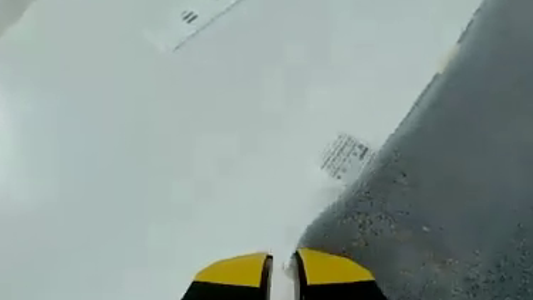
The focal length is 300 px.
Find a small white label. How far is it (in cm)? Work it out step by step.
Position in the image: (346, 157)
Edges: (333, 175), (359, 140)
Apparent span = sqrt((359 - 333)**2 + (175 - 140)**2) = 44 px
Real span ~ 2.8 cm
Distance = focal length * real span / apparent span = 300 * 2.8 / 44 = 19.1 cm
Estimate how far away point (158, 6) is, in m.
0.315
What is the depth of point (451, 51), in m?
0.211
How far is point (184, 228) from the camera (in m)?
0.175
